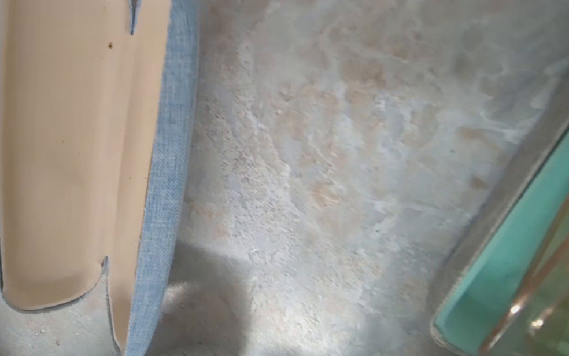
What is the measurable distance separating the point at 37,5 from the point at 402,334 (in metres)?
0.206

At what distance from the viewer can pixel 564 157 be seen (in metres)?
0.148

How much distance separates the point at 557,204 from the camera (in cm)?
15.2

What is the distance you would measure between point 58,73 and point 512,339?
20.6 cm

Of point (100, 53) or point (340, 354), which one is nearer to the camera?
point (100, 53)

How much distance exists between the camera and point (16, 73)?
0.145m

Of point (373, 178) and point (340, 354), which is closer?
point (373, 178)

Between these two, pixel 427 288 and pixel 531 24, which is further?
pixel 427 288

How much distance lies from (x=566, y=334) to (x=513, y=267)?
25 mm

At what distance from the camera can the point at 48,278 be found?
0.185m

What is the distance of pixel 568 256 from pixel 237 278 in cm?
12.5

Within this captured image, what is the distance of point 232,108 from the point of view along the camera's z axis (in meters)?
0.180

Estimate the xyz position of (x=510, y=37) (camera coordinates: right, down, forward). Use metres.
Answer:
(0.076, -0.047, 0.158)

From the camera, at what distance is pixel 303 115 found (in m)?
0.176

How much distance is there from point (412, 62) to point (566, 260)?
79 mm

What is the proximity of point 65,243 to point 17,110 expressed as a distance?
0.239ft

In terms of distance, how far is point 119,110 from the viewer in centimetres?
18.2

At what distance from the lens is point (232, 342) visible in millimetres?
210

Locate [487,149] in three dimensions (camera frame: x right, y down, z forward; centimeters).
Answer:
(7.2, -1.1, 16.8)

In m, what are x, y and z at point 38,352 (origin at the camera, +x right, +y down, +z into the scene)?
(-0.170, 0.114, 0.244)

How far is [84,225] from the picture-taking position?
194 mm
